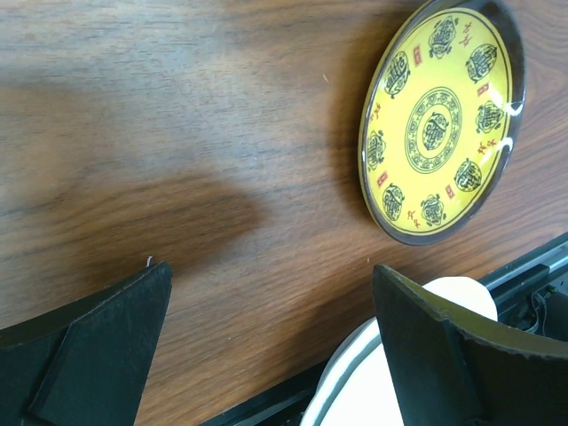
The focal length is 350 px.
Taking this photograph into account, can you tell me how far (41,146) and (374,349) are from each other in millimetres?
191

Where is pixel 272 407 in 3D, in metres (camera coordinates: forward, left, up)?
(0.235, 0.012, -0.131)

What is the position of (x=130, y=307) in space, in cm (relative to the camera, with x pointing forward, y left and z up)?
(11.0, 5.1, -2.9)

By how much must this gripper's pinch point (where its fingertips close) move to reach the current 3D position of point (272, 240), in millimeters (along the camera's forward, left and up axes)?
(41, 1, 11)

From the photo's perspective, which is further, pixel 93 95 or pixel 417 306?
pixel 93 95

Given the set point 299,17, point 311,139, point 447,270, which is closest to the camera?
point 299,17

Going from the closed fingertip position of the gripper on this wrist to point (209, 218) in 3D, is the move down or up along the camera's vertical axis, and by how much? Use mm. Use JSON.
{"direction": "up", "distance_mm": 23}

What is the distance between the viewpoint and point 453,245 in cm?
28.7

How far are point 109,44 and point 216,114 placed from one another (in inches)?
1.84

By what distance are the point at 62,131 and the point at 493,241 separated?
343 mm

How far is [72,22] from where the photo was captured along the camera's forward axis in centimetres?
11.6

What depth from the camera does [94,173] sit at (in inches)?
5.27

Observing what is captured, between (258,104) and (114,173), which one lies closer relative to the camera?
(114,173)

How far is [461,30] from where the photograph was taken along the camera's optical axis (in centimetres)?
20.3

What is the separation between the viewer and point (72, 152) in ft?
0.419

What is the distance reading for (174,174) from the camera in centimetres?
15.0

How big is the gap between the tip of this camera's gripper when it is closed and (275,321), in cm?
7.3

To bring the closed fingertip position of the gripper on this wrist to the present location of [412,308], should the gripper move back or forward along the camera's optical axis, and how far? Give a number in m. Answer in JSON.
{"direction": "back", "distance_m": 0.046}

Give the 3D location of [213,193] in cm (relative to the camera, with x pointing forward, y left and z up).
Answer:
(16.3, 3.6, 1.1)

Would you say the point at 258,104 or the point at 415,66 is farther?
the point at 415,66

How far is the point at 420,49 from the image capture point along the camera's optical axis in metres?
0.194

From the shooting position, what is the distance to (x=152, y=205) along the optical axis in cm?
14.9

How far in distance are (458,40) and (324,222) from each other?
0.449ft

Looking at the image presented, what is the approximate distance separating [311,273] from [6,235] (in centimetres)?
14.9

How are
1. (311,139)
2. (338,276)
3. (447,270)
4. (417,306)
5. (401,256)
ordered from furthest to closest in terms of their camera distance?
1. (447,270)
2. (401,256)
3. (338,276)
4. (311,139)
5. (417,306)

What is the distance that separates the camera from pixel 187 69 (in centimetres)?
14.0

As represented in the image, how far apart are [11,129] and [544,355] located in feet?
0.521
